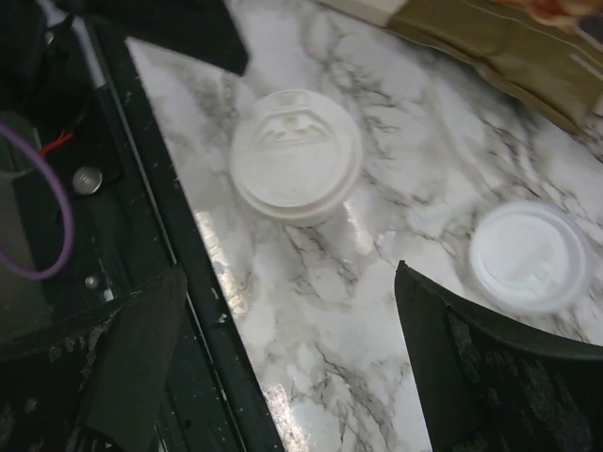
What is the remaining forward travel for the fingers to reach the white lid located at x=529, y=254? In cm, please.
9.9 cm

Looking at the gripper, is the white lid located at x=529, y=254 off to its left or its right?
right

